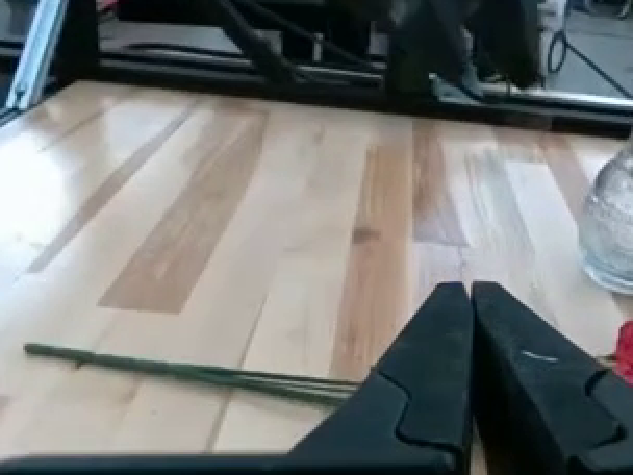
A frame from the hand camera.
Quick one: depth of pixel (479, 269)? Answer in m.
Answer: 0.455
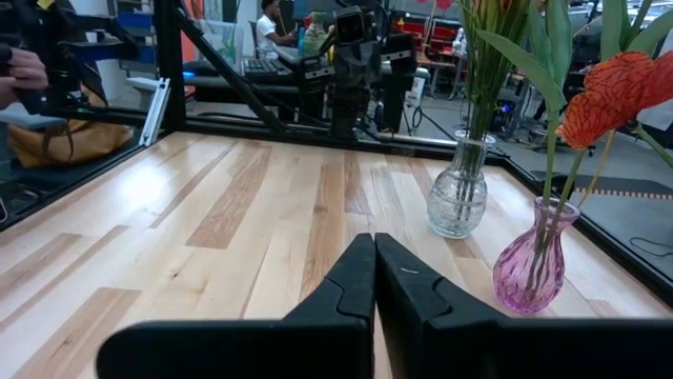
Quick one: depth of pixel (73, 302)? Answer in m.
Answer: 0.287
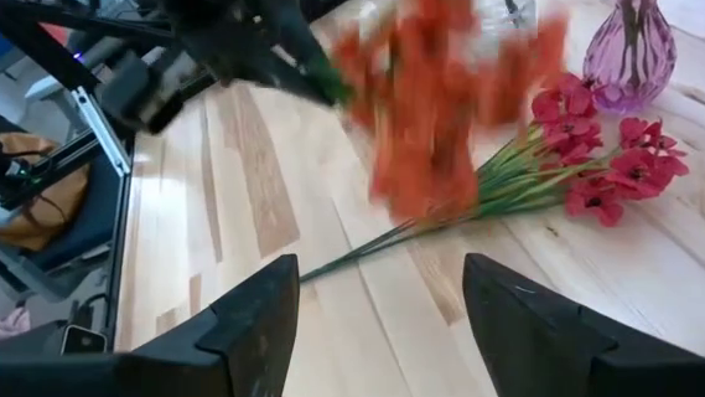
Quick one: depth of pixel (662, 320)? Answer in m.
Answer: 0.242
